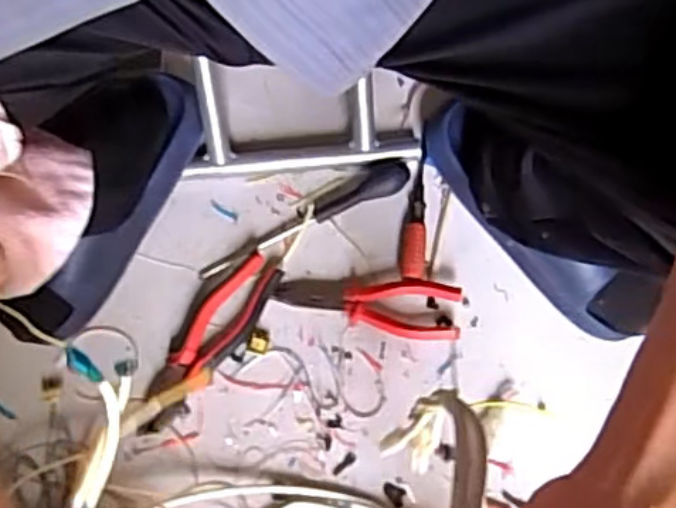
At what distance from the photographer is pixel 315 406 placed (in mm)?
747

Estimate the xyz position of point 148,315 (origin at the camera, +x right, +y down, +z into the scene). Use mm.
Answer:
(-178, 58, 773)

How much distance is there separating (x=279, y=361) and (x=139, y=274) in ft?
0.518

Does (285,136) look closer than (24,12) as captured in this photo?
No

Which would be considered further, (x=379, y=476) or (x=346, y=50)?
(x=379, y=476)

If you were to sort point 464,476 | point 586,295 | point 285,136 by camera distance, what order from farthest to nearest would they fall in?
point 285,136, point 586,295, point 464,476

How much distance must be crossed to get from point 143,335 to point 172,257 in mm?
78

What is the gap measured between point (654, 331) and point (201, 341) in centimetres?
50.2

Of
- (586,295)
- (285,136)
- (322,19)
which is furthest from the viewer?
(285,136)

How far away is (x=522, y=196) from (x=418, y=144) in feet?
0.623

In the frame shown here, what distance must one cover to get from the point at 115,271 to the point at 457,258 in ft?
1.064

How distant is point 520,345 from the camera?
0.763 metres

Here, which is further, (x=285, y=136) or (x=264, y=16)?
(x=285, y=136)

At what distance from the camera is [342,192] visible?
80.5cm

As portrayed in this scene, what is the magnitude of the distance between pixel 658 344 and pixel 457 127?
0.480 meters

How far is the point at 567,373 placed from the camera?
75.9cm

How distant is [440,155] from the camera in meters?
0.772

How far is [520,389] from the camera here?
0.752 meters

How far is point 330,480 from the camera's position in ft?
2.392

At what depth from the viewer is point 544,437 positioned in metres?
0.739

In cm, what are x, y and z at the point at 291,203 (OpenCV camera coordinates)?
(-4.6, -4.9, 80.5)

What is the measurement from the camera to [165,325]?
0.774 metres

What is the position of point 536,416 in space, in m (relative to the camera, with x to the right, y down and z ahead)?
(0.182, 0.149, 0.744)
